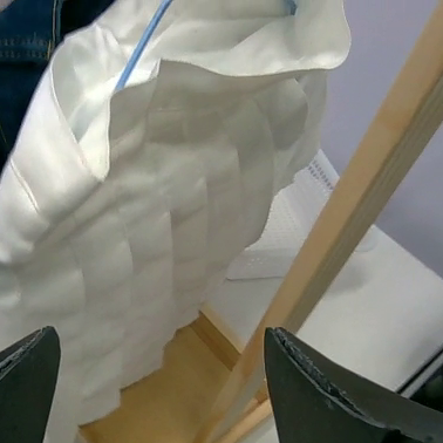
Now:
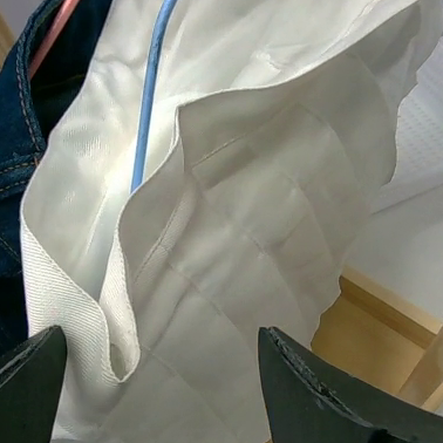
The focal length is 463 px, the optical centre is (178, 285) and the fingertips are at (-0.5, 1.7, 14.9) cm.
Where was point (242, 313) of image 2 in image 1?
[140, 253]
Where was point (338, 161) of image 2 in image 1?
[233, 182]
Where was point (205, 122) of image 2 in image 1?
[172, 80]
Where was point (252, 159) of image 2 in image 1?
[181, 142]
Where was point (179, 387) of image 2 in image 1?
[76, 285]
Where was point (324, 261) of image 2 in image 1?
[198, 268]
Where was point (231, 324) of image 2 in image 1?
[130, 255]
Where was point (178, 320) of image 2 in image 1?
[99, 225]
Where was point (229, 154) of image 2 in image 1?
[174, 118]
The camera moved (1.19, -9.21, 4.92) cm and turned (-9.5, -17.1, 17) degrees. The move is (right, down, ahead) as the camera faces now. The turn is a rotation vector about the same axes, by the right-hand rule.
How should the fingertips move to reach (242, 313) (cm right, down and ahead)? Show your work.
Same point in image 1: (140, 253)
Lens distortion: small
Corrected for the turn = (140, 253) rotated by (9.5, 17.1, -17) degrees = (259, 166)
Shift in y = 166 - 313 = -147 px
Pixels from centre = 166 - 285 = -119 px
Depth = (focal length * move down - pixels from centre * move ahead) / shift = (463 * (-9.21) - (-119) * 4.92) / (-147) = (-4264.23 - (-585.48)) / (-147) = -3678.75 / (-147) = 25.0 cm
Right of the camera = (x - centre x) * depth / focal length = (242 - 178) * 25.0 / 463 = 3.5 cm
Down from the camera = (y - centre y) * depth / focal length = (313 - 285) * 25.0 / 463 = 1.5 cm
Offset = (right, down, depth) - fingertips = (3.5, 1.5, 25.0) - (-0.5, 1.7, 14.9) = (4.0, -0.2, 10.1) cm
Between the fingers? no
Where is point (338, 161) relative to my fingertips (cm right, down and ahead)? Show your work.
Same point in image 1: (233, 182)
Lens distortion: small
Corrected for the turn = (233, 182) rotated by (9.5, 17.1, -17) degrees = (338, 51)
Shift in y = 51 - 161 = -110 px
Pixels from centre = 51 - 285 = -234 px
Depth = (focal length * move down - pixels from centre * move ahead) / shift = (463 * (-9.21) - (-234) * 4.92) / (-110) = (-4264.23 - (-1151.28)) / (-110) = -3112.95 / (-110) = 28.3 cm
Right of the camera = (x - centre x) * depth / focal length = (338 - 178) * 28.3 / 463 = 9.8 cm
Down from the camera = (y - centre y) * depth / focal length = (161 - 285) * 28.3 / 463 = -7.6 cm
Offset = (right, down, depth) - fingertips = (9.8, -7.6, 28.3) - (-0.5, 1.7, 14.9) = (10.3, -9.3, 13.4) cm
Between the fingers? no
